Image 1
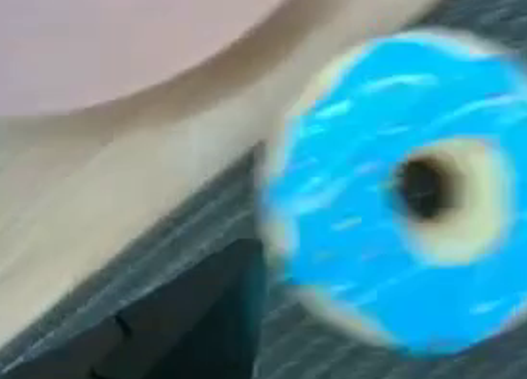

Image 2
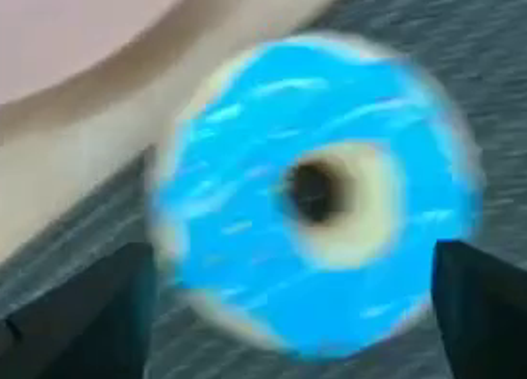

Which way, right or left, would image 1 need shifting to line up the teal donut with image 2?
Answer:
left
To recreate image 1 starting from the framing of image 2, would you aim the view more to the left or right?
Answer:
left
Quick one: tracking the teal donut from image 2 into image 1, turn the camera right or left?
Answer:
right
